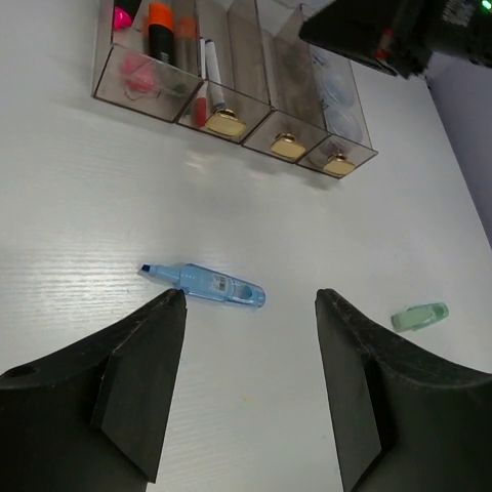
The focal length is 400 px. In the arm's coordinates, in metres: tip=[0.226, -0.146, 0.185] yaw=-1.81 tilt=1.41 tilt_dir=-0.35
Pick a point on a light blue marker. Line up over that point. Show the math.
Light blue marker: pixel (193, 279)
Where the gripper would land: (111, 375)
Error right in the image ≈ 0.050 m
Error up in the image ≈ 0.082 m
Image right, in the arm's axes = (cos(yaw), sin(yaw)) = (cos(-1.81), sin(-1.81)) = (-0.237, -0.972)
Image up, in the arm's axes = (-sin(yaw), cos(yaw)) = (0.972, -0.237)
Move = error right × image right + error up × image up = 0.050 × (-0.237, -0.972) + 0.082 × (0.972, -0.237) = (0.068, -0.068) m
Target = tip + move = (0.226, -0.146) + (0.068, -0.068) = (0.294, -0.214) m
Length of the move = √(0.068² + (-0.068)²) = 0.096 m
Lined up to begin with (within 0.02 m)? 0.096 ≥ 0.02, so no
